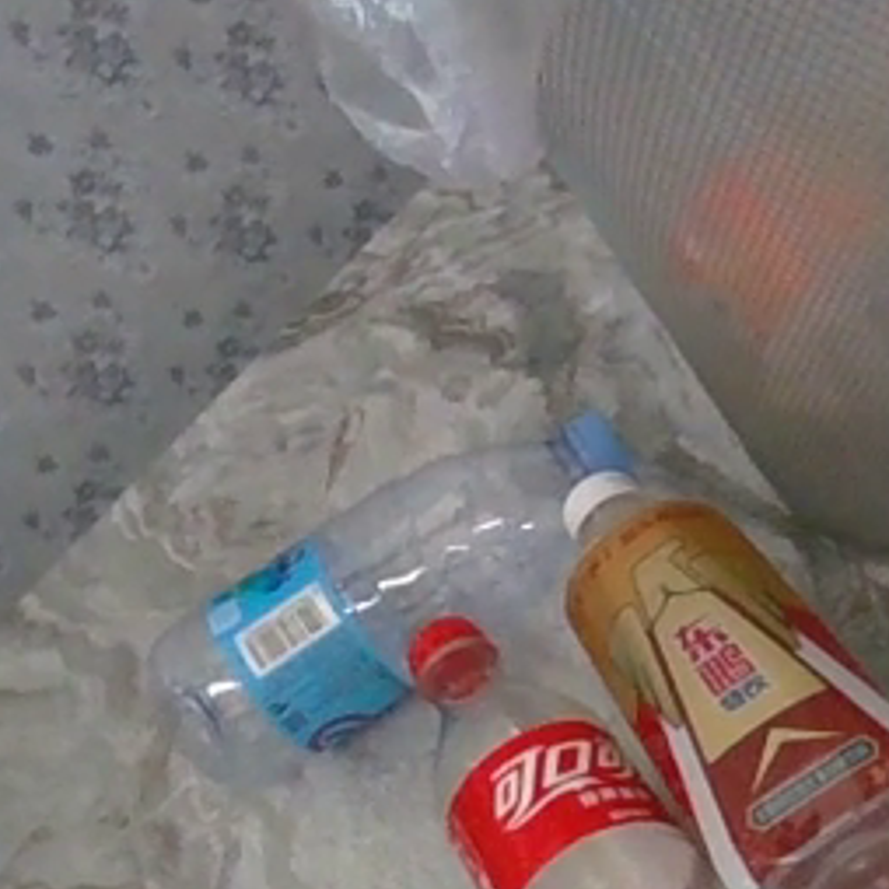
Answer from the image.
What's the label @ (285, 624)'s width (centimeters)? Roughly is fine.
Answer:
That'd be about 5 centimeters.
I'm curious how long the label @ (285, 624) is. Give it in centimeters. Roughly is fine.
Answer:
close to 7 centimeters
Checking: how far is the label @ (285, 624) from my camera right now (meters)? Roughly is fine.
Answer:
That's 0.49 meters.
